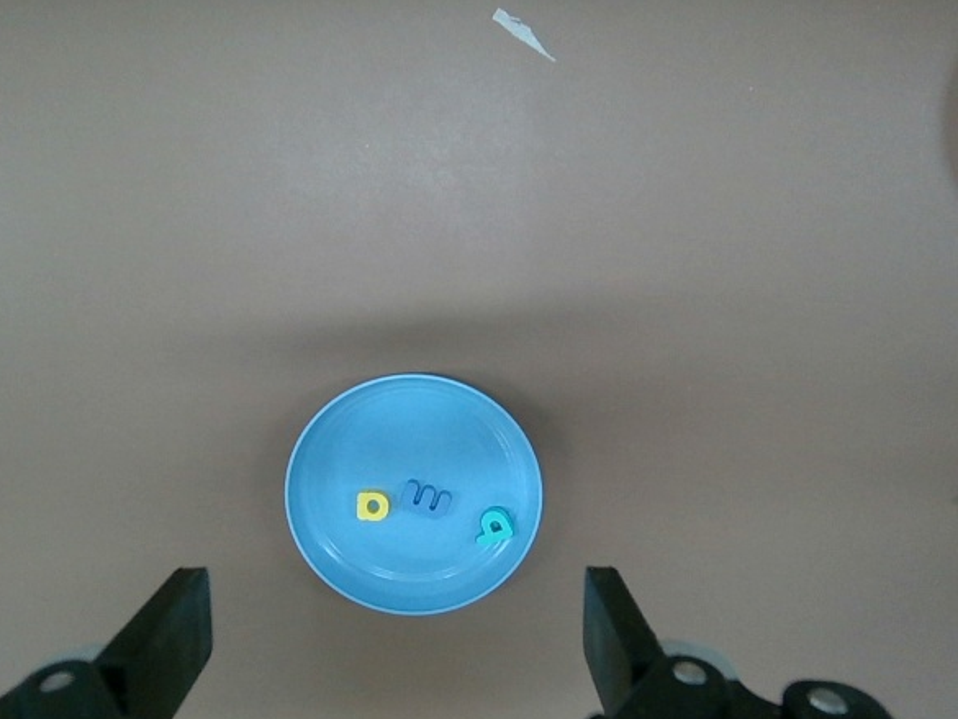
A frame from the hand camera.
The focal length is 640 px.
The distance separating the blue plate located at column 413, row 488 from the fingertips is 35 cm.
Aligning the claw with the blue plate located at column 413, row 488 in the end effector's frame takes 1 cm left and 9 cm down.
